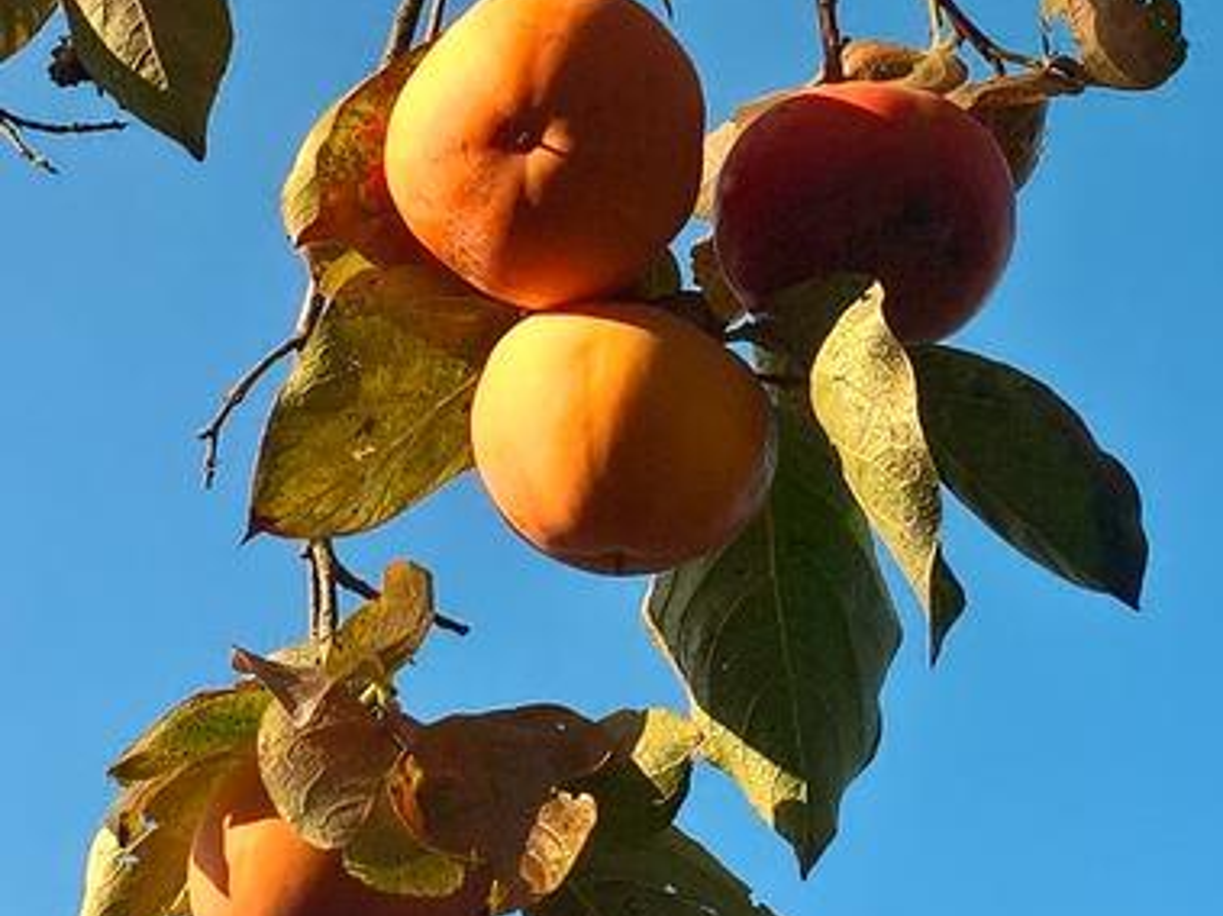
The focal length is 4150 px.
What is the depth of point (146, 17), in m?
1.115
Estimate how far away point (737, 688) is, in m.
1.006
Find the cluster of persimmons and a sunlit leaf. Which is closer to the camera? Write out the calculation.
Cluster of persimmons: pixel (595, 375), depth ≈ 90.1 cm
Sunlit leaf: pixel (785, 646), depth ≈ 100.8 cm
Depths: 90.1 < 100.8
Closer: cluster of persimmons
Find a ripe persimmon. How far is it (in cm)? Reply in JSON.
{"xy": [550, 143], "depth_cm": 91.7}
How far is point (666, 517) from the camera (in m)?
0.912
